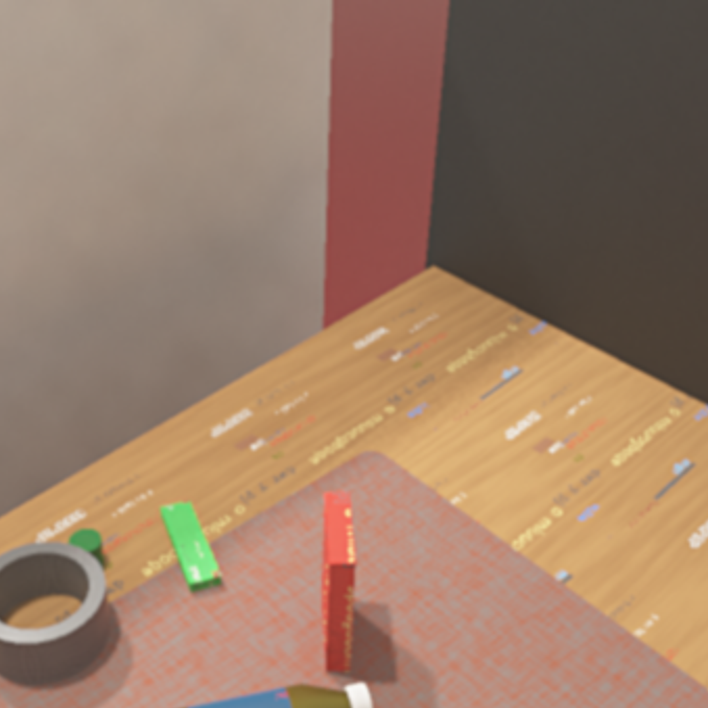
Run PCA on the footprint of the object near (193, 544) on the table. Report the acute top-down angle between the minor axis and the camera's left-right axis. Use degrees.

24 degrees

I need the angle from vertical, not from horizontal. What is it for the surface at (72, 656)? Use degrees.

0 degrees

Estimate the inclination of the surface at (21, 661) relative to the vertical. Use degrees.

0 degrees

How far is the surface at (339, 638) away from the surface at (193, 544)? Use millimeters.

168 mm

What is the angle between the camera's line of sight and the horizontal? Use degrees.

37 degrees

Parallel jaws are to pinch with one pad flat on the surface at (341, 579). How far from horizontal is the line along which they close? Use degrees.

0 degrees

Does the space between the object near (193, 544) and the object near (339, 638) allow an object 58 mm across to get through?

yes

